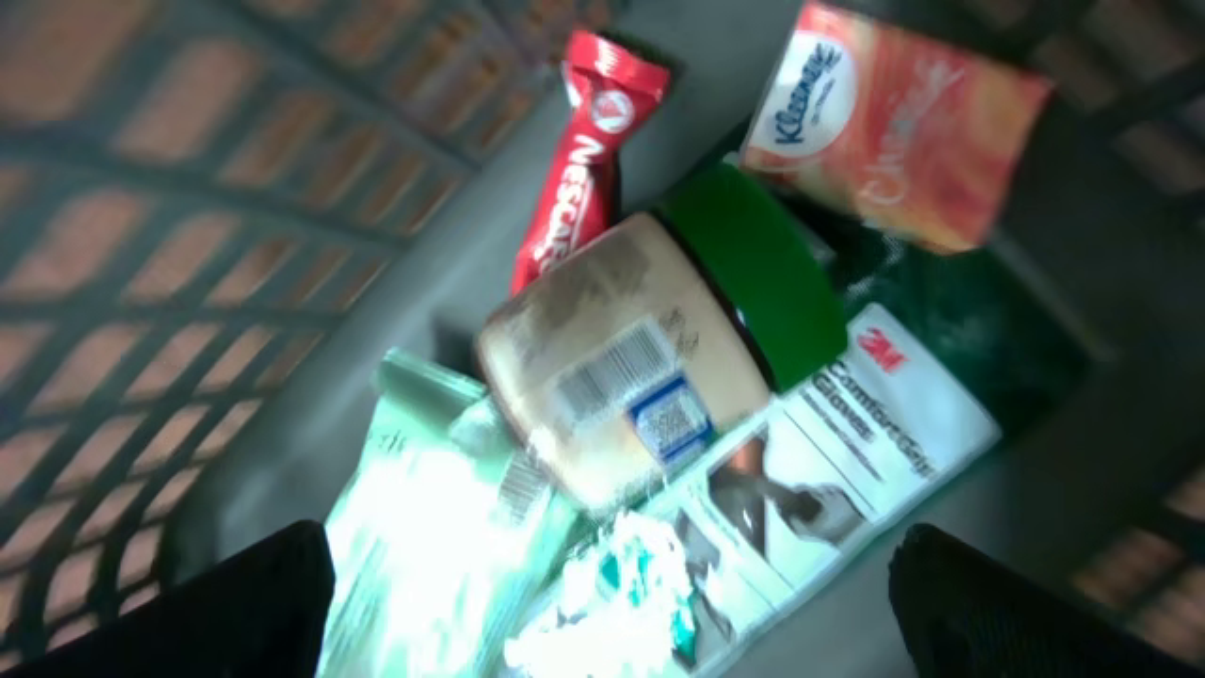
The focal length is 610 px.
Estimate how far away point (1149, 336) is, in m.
0.20
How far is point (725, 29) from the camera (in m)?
0.21
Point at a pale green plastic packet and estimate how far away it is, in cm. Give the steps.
Pixel: (449, 520)
Edge pixels: (336, 505), (547, 576)
Apparent span = sqrt((547 - 336)^2 + (576 - 505)^2) = 223 px
Physical span: about 7.5 cm
Depth = focal length * physical span / apparent span = 610 * 7.5 / 223 = 20.5 cm
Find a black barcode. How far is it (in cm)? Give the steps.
Pixel: (616, 375)
Edge pixels: (564, 408), (668, 340)
Apparent span = sqrt((668 - 564)^2 + (408 - 340)^2) = 124 px
Physical span: about 3.0 cm
Depth = focal length * physical span / apparent span = 610 * 3.0 / 124 = 14.8 cm
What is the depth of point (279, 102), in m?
0.13
